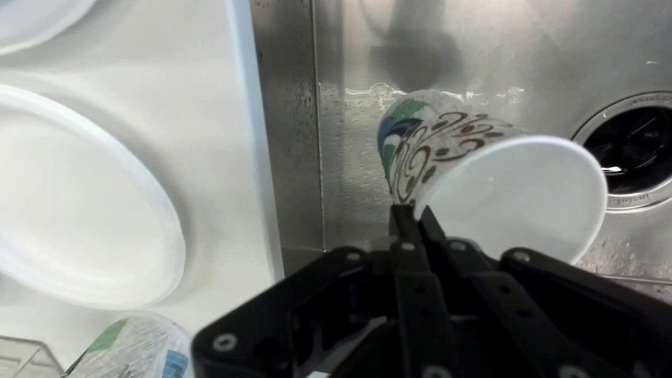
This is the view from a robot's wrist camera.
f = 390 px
Which one's further back, the point at <326, 213> or the point at <559, 228>? Answer: point at <326, 213>
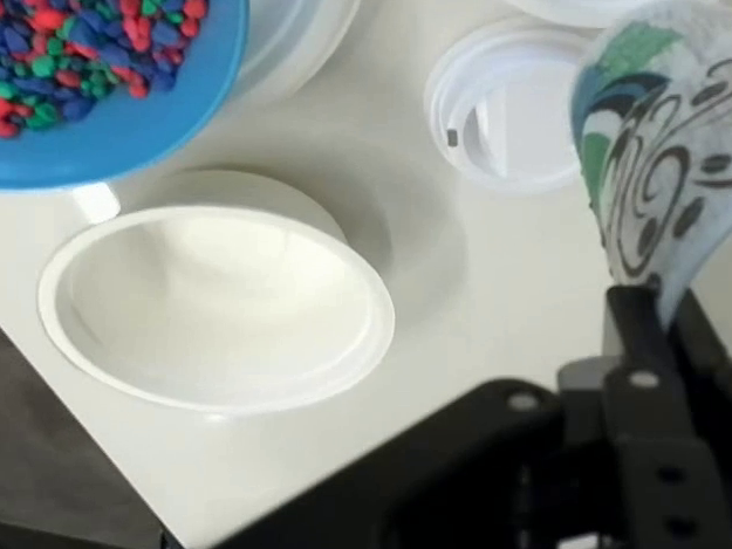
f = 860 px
Which one's further back, the patterned cup at <731, 123> or the point at <376, 76>? Answer: point at <376, 76>
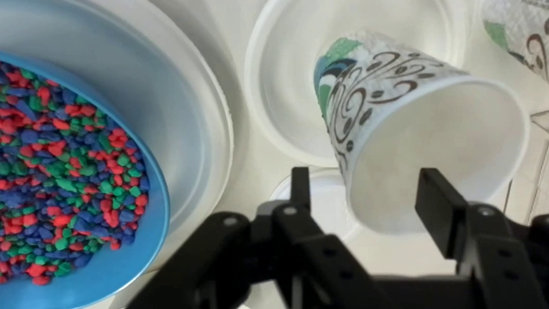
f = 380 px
Which one's further back, the small white plate at <270, 68> or the point at <499, 154>? Answer: small white plate at <270, 68>
